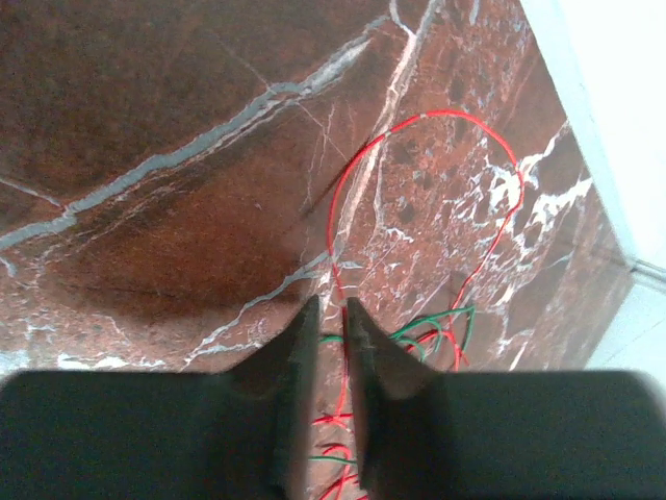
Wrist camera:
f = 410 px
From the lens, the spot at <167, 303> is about 0.116 m away.
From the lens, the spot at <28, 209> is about 0.085 m away.
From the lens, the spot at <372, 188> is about 0.152 m away.
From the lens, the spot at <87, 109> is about 0.085 m away.
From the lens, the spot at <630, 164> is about 0.331 m away.
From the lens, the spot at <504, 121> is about 0.192 m away.
